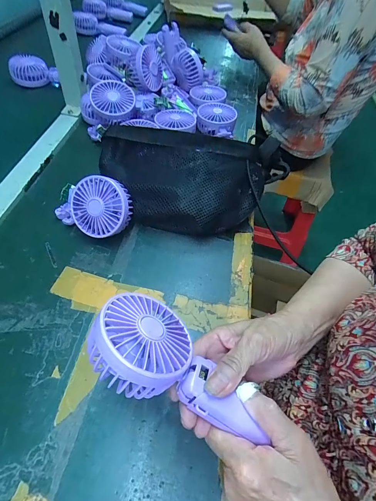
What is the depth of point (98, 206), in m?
0.393
